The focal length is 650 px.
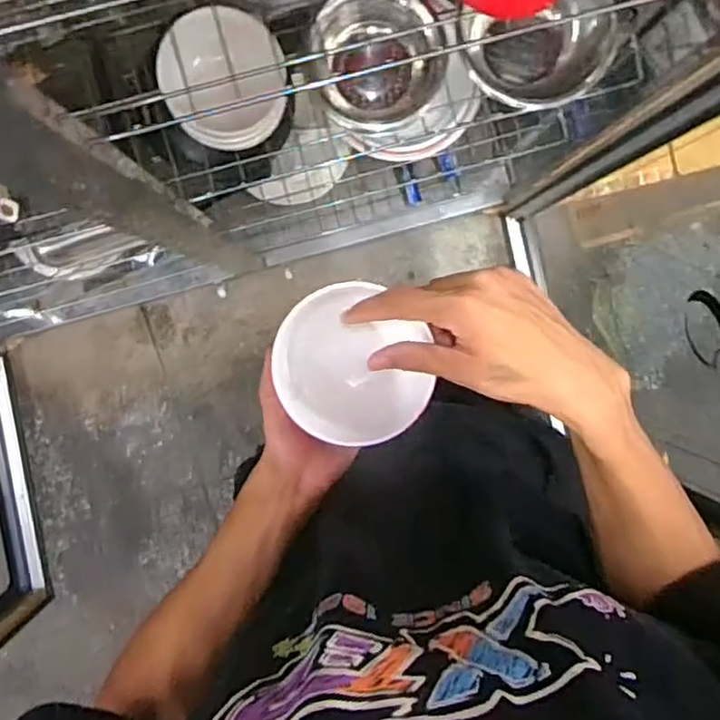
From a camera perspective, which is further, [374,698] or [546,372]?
[546,372]

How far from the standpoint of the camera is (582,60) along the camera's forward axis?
2.279 ft

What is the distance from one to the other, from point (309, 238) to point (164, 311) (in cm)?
39.5

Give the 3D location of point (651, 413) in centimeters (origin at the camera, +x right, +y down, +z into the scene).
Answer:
(71.5, 13.0, 159.0)

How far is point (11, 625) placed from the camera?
1175 mm

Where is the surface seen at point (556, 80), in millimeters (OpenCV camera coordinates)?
(218, -310, 719)

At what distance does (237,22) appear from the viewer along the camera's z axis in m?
0.611

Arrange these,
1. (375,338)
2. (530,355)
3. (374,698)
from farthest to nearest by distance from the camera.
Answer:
(375,338) > (530,355) > (374,698)

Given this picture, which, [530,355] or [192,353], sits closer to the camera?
[530,355]

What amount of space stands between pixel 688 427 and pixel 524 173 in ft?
2.524

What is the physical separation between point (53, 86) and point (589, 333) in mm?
1207

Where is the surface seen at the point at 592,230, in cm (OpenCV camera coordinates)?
(54.0, -30.0, 150.5)

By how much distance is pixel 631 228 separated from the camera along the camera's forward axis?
1478 millimetres

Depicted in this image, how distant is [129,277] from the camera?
1284 mm

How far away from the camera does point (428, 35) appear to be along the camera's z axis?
2.228 ft

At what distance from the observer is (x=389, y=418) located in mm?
438

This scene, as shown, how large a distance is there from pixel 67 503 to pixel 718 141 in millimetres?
1673

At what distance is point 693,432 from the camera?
155.9 cm

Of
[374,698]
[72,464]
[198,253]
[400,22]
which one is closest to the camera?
[374,698]

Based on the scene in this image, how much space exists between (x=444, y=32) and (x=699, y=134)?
1019 mm

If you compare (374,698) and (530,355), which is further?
(530,355)

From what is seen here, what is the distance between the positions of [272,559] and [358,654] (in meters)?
0.206

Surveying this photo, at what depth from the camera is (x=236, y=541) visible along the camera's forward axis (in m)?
0.515
